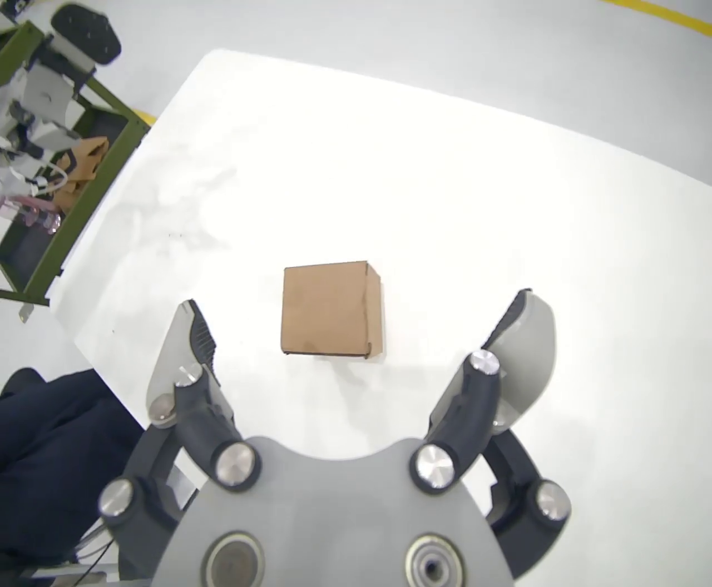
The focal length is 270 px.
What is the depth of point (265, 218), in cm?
37.0
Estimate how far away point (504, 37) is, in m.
0.98
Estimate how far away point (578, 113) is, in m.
0.85
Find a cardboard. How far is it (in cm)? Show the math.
Pixel: (330, 304)
Edges: (331, 264), (331, 354)
Span in pixels = 354 - 264 = 90 px
Physical span ≈ 7.9 cm
Distance = focal length * physical span / span in pixels = 270 * 7.9 / 90 = 23.7 cm
